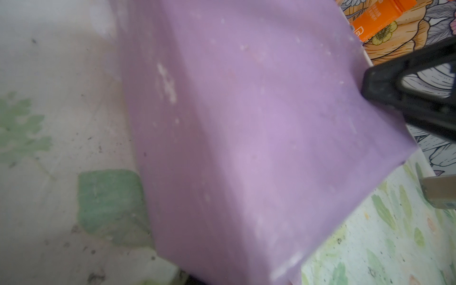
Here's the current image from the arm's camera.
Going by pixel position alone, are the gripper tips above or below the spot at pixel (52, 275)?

above

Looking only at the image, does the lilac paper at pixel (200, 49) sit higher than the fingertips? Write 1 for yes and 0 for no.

1

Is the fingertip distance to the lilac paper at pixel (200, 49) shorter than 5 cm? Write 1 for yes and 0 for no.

0

